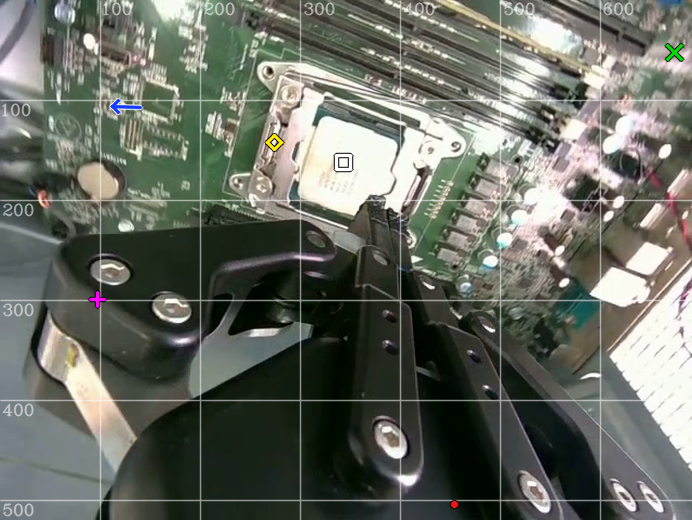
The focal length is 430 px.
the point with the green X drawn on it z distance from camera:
184 millimeters
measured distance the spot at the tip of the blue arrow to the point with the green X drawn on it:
253 millimeters
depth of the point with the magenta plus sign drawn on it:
67 millimeters
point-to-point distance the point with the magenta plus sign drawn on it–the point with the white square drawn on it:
151 millimeters
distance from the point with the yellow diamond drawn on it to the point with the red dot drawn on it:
172 millimeters
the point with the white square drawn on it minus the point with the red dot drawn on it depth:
139 millimeters
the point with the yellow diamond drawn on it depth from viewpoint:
201 millimeters
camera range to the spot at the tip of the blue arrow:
200 millimeters
